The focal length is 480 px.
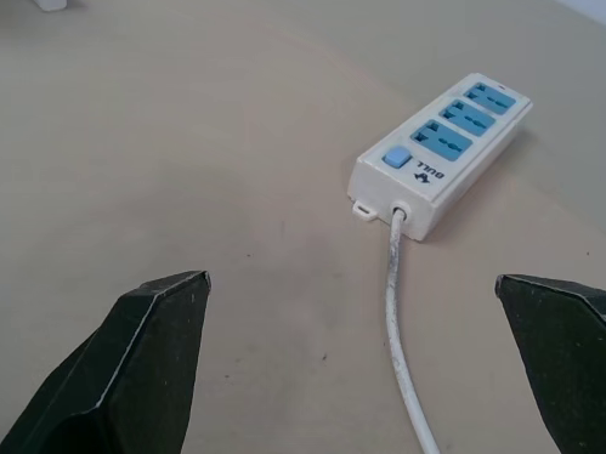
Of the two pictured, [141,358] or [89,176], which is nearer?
[141,358]

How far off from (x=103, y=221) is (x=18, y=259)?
4.5 cm

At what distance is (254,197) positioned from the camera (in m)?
0.291

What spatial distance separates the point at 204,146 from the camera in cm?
31.4

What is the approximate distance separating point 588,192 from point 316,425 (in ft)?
0.872

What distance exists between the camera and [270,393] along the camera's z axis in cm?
21.7

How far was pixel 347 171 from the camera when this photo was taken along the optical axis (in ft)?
1.038

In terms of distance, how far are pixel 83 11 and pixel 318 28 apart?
0.199m

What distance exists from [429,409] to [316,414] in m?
0.053

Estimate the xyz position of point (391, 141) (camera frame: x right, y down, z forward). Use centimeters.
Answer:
(5.4, -5.2, 29.1)

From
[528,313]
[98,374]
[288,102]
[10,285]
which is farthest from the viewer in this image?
[288,102]

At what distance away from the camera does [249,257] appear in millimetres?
263

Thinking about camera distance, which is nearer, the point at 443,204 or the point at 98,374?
the point at 98,374

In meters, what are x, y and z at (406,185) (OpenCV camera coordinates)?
(0.057, -0.023, 0.265)

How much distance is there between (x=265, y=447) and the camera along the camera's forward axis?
20.2 cm

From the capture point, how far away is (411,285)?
0.864ft

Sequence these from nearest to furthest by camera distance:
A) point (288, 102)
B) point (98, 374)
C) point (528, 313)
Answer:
point (98, 374), point (528, 313), point (288, 102)

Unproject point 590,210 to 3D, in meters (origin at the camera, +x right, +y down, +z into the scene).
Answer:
(0.202, -0.012, 0.329)

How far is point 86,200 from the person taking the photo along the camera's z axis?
0.892ft

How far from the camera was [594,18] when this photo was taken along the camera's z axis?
55.6cm

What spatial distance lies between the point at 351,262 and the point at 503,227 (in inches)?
4.29

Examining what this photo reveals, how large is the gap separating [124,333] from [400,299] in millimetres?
205

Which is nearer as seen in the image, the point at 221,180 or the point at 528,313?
the point at 528,313
